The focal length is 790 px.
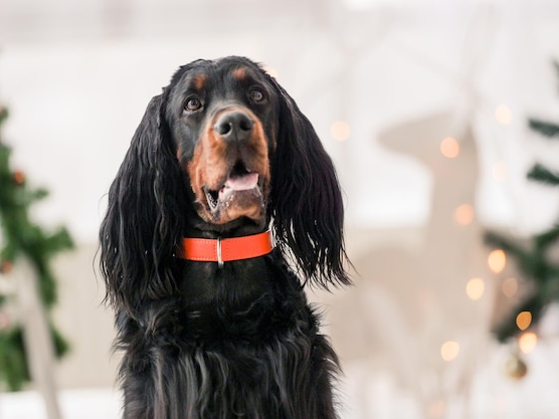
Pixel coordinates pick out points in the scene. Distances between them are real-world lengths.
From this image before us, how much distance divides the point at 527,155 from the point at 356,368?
1266 millimetres

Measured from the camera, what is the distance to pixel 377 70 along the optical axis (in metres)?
3.64

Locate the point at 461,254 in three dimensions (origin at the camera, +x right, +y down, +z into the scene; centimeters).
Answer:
(84, 21, 366)

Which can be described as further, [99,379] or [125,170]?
[99,379]

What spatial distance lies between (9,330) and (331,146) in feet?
5.15

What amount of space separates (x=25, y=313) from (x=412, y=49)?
6.72 feet

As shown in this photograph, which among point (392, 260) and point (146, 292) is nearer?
point (146, 292)

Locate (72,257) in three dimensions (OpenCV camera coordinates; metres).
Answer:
(-0.95, 0.22, 3.65)

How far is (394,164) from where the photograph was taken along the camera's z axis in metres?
3.62

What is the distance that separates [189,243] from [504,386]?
9.28 ft

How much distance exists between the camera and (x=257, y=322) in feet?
4.27

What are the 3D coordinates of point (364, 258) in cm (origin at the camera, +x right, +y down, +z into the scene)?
(39, 23, 365)

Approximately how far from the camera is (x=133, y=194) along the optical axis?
4.50 ft

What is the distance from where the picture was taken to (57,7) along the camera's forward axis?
143 inches

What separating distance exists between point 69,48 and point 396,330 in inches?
77.9

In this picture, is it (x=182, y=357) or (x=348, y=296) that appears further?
(x=348, y=296)

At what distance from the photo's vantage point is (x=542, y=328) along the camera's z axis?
3371 millimetres

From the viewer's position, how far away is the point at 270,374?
127 cm

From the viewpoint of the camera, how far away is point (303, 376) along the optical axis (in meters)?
1.30

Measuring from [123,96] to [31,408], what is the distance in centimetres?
149

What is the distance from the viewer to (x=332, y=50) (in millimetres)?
3629
